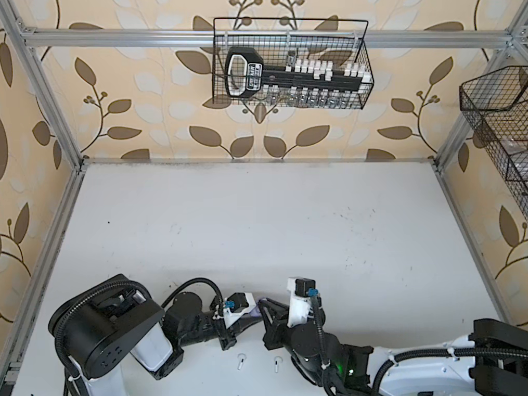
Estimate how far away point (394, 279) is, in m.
0.963
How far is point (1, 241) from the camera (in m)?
0.895
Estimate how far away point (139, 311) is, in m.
0.525
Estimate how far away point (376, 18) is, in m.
0.908
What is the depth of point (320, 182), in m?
1.193
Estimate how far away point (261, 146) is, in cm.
122.7
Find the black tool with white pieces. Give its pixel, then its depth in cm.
(247, 73), 84.7 cm
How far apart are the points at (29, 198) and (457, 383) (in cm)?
100.1
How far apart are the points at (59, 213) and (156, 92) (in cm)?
47.3
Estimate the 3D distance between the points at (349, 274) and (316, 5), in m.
0.653
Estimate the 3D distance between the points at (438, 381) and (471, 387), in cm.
4.1
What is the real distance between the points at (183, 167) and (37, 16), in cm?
54.6
